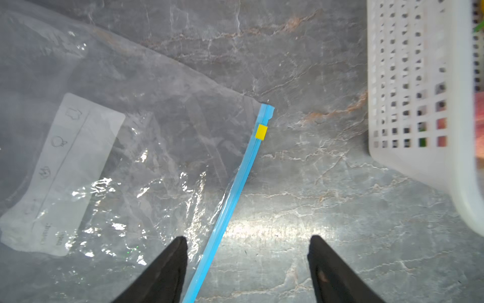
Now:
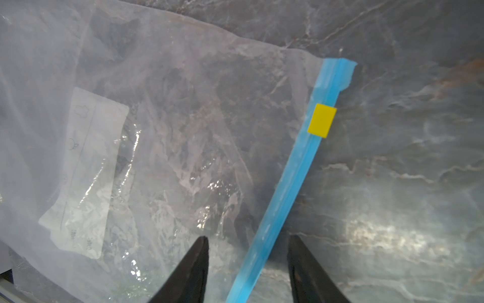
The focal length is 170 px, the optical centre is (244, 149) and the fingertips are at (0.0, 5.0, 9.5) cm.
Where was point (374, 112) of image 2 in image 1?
[282, 130]
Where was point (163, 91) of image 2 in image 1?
[160, 107]
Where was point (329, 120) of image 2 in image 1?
[264, 132]
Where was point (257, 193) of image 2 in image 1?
[226, 173]
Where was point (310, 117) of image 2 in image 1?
[256, 130]
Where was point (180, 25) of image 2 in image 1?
[177, 68]
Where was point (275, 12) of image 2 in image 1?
[237, 76]
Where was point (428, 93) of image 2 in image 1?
[300, 123]
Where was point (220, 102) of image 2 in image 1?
[205, 118]
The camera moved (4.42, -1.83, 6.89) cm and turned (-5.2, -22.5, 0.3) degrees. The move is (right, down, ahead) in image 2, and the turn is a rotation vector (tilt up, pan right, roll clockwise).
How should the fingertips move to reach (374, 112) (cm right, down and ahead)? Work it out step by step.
Match in image 1: (282, 130)
Lens distortion: small
Without the rotation = (282, 130) rotated by (5.2, 22.5, -0.3) degrees = (365, 108)
Shift in x = 365 − 374 = -9 px, too small to triangulate
Estimated depth ≈ 8.4 cm
Right of the camera = (x − centre x) × depth / focal length = (374 − 244) × 8.4 / 170 = 6.4 cm
Down from the camera = (y − centre y) × depth / focal length = (112 − 149) × 8.4 / 170 = -1.8 cm
Offset = (right, down, depth) − fingertips = (6.4, -1.8, 8.4) − (0.0, 5.0, 9.5) = (6.4, -6.8, -1.1) cm
Between the fingers? no
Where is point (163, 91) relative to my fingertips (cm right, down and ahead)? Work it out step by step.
Match in image 1: (160, 107)
Lens distortion: small
Without the rotation = (160, 107) rotated by (5.2, 22.5, -0.3) degrees = (231, 96)
Shift in x = 231 − 163 = 68 px
Pixels from centre = 231 − 244 = -13 px
Depth = (focal length × move right − pixels from centre × move ahead) / shift = (170 × 4.42 − (-13) × 6.89) / 68 = (751.4 − (-89.57)) / 68 = 840.97 / 68 = 12.4 cm
Right of the camera ≈ -5.9 cm
Down from the camera ≈ -4.0 cm
Offset = (right, down, depth) − fingertips = (-5.9, -4.0, 12.4) − (0.0, 5.0, 9.5) = (-5.9, -9.0, 2.9) cm
Between the fingers? no
